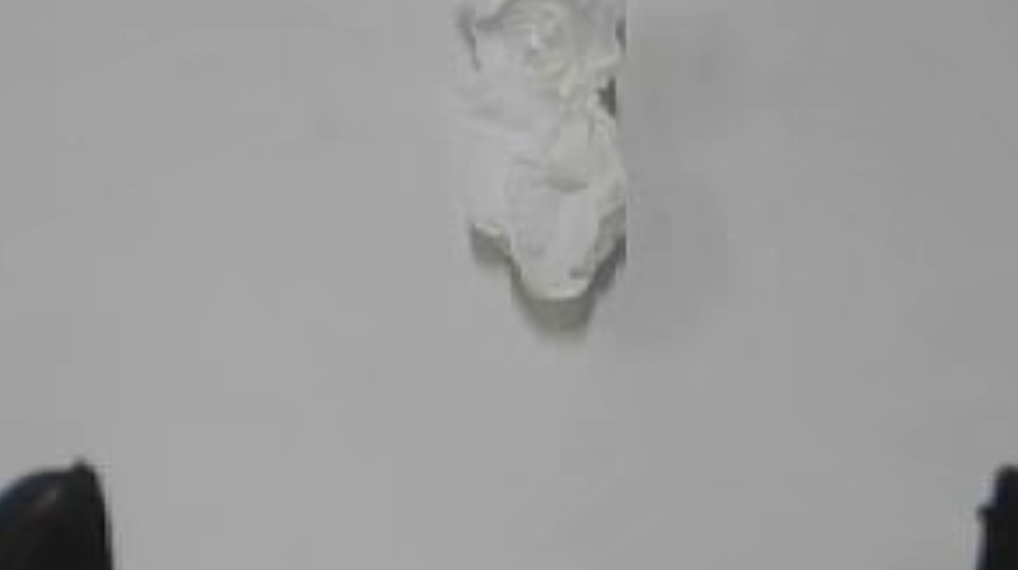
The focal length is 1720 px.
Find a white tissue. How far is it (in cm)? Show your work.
Position in the image: (547, 1)
Endpoints: (460, 120), (613, 120)
Size in pixels = 613 - 460 = 153 px
Physical size ≈ 3.7 cm
Distance from the camera = focal length · physical size / size in pixels = 1720 · 3.7 / 153 = 41.6 cm
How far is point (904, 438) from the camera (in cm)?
37.8
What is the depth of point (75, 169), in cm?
40.9
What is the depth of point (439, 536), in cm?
35.7
